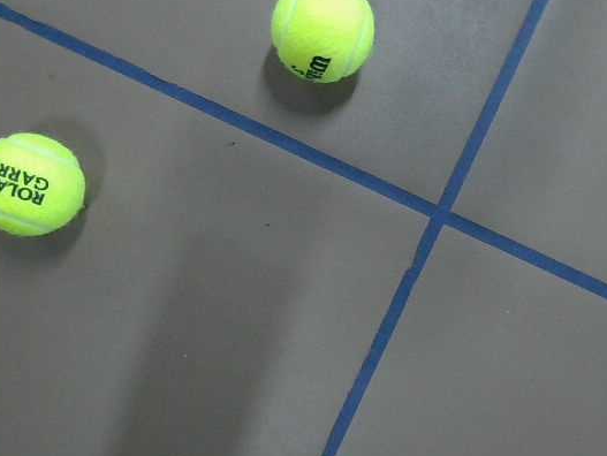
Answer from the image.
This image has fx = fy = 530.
> What's the depth of the point at column 582, row 160 in this frame?
~14.9 inches
> Give the depth of the point at column 598, row 81 relative to the camera.
~14.9 inches
> I need to know: is the point at column 579, row 237 over 30 inches from the camera?
No
> Tell me how far into the scene the point at column 85, row 305 sits, measured from the camera.
~15.5 inches
> What's the depth of the point at column 408, row 278 in this frame?
~15.0 inches
> Measure the straight-line distance from the point at column 594, row 434 to the point at column 582, row 160.
~7.7 inches
> depth from camera for the point at column 594, row 434
~14.6 inches
> Now find how far the point at column 148, row 105 is from the point at column 408, row 278.
~9.0 inches
